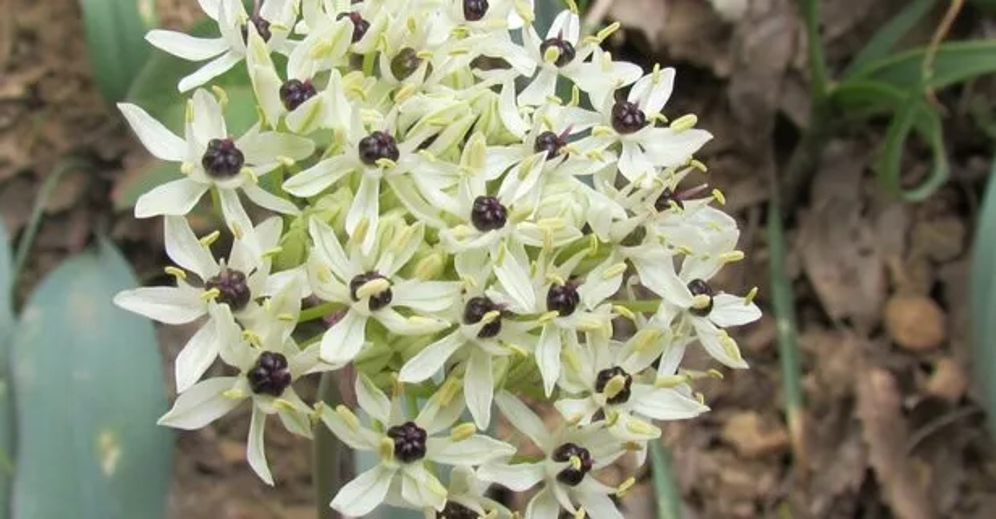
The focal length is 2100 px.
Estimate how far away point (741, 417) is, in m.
0.362
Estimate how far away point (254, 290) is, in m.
0.238
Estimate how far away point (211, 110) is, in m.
0.244
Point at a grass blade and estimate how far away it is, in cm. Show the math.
Pixel: (784, 330)
Opposite edges: (772, 204), (801, 466)
Span in pixels = sqrt((801 - 772)^2 + (466 - 204)^2) = 264 px
Actual span ≈ 4.5 cm
Depth = focal length * actual span / span in pixels = 2100 * 4.5 / 264 = 35.8 cm
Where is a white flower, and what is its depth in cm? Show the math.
Pixel: (254, 380)
Opposite edges: (199, 427), (298, 288)
Span in pixels = sqrt((298 - 199)^2 + (427 - 288)^2) = 171 px
Actual span ≈ 1.9 cm
Depth = focal length * actual span / span in pixels = 2100 * 1.9 / 171 = 23.3 cm
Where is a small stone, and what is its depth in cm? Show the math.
Pixel: (754, 435)
Opposite edges: (723, 427), (788, 443)
Span in pixels = sqrt((788 - 723)^2 + (443 - 427)^2) = 67 px
Actual span ≈ 1.1 cm
Depth = focal length * actual span / span in pixels = 2100 * 1.1 / 67 = 34.5 cm
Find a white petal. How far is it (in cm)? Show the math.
Pixel: (164, 303)
Opposite edges: (115, 298), (206, 308)
Span in pixels = sqrt((206 - 115)^2 + (308 - 298)^2) = 92 px
Actual span ≈ 1.0 cm
Depth = focal length * actual span / span in pixels = 2100 * 1.0 / 92 = 22.8 cm
